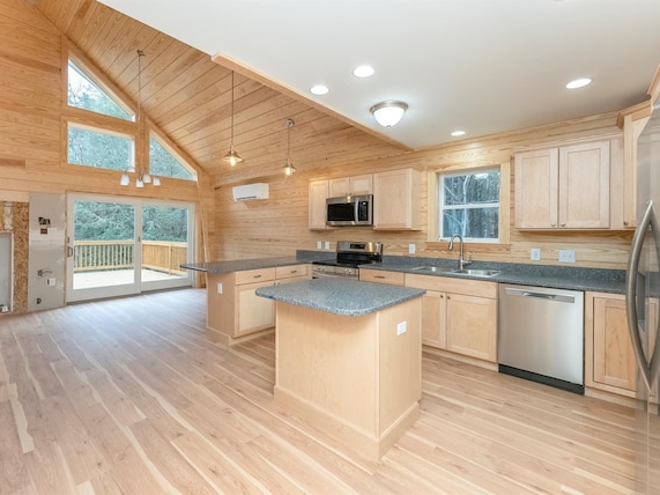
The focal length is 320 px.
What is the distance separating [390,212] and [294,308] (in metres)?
2.36

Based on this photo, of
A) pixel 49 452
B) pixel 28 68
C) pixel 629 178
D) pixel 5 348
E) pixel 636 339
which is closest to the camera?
pixel 636 339

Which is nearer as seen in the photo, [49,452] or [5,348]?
[49,452]

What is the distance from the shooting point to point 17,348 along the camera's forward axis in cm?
347

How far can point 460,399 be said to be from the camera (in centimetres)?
266

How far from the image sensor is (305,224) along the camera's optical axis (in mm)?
5616

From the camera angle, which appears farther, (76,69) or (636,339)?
(76,69)

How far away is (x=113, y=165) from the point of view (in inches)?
236

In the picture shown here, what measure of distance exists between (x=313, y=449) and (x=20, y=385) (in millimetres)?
2622

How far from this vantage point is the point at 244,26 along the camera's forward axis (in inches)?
71.8

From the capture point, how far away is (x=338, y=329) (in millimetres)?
2121

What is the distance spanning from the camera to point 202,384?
278 cm

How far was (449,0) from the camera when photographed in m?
1.66

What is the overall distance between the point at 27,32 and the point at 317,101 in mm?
5558

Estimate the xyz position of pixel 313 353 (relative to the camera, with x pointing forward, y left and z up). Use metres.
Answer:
(2.26, 0.12, -0.74)

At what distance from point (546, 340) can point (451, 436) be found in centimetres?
135

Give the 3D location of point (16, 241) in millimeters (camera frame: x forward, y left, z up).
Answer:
(4914, 4951, 101)

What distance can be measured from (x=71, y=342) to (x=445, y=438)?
13.5 feet

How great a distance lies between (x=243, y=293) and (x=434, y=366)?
7.28 feet

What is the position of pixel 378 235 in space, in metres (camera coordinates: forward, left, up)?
(4.74, -0.69, 0.18)

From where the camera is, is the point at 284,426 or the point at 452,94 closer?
the point at 284,426

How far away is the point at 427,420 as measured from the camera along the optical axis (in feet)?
7.71

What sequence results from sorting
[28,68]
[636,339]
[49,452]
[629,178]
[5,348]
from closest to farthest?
[636,339], [49,452], [629,178], [5,348], [28,68]
